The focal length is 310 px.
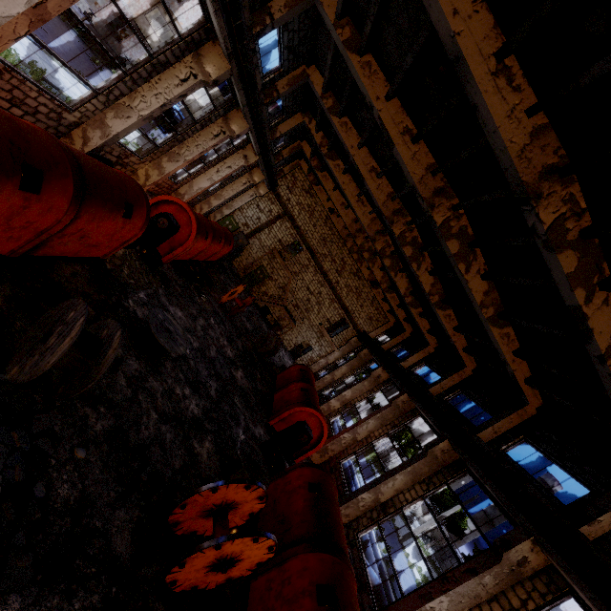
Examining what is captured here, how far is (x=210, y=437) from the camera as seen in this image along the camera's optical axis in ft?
30.6

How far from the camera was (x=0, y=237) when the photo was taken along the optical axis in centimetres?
538

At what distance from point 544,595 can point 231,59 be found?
58.0 feet

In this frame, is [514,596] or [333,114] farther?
[333,114]

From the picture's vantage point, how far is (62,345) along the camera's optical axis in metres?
4.77

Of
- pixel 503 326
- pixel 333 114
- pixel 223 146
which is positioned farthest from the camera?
pixel 223 146

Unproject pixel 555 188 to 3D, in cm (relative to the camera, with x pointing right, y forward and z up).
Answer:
(559, 684, 262)

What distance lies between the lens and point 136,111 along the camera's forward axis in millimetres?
10312

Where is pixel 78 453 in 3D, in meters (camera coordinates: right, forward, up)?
(-3.83, 5.16, -2.51)

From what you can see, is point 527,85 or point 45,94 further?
point 45,94

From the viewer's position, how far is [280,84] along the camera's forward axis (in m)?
14.5

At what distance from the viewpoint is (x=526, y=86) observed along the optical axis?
6.52m

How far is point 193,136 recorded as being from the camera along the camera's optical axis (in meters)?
14.7

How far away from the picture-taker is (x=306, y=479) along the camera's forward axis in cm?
953

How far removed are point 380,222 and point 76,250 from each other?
16851 mm

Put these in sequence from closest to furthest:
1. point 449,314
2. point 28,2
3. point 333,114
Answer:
point 28,2
point 333,114
point 449,314

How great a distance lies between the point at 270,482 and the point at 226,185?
68.2 feet

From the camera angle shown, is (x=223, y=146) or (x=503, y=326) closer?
(x=503, y=326)

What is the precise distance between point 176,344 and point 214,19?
9171mm

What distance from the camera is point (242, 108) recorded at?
1351cm

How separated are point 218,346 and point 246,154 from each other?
12446 mm

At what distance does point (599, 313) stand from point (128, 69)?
48.6 feet

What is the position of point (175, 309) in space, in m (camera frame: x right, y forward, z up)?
(-5.10, 11.95, -0.17)
